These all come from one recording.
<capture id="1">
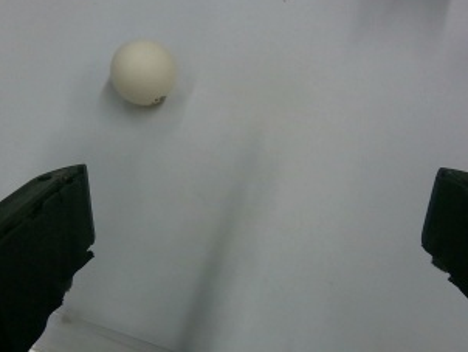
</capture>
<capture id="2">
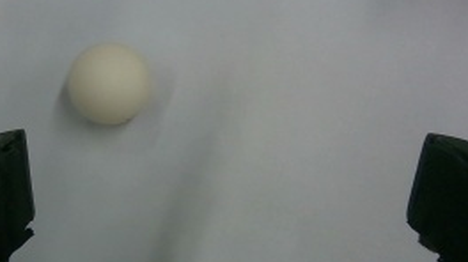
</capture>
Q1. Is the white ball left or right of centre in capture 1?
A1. Left

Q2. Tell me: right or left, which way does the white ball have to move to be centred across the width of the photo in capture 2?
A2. Right

